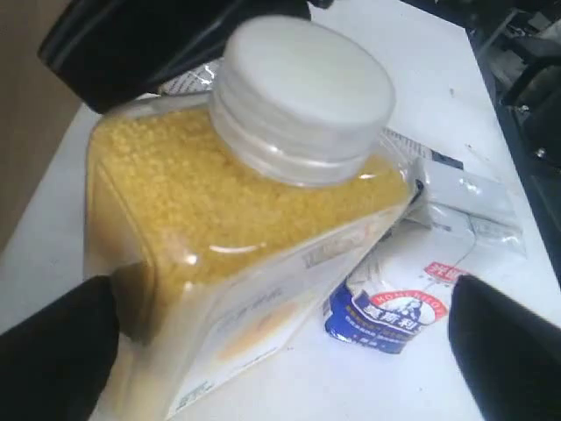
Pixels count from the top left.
Distance from the surface at (21, 58) to the surface at (20, 103)? (Unit: cm) Return JSON.
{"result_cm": 1.9}
How far away from the viewer does the surface at (20, 103) sit? (Unit: cm) Return JSON.
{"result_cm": 17.2}
Quick one: depth of the surface at (311, 322)? (Unit: cm) Return JSON.
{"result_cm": 23.2}
depth of the surface at (252, 393)
(Unit: cm) Return JSON.
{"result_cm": 19.8}
For this image, determine the depth of the surface at (484, 214). (Unit: cm) Return JSON.
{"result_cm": 17.4}
how far away is the surface at (21, 58) from the camera in this shot
(Unit: cm) Return JSON.
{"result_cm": 16.3}
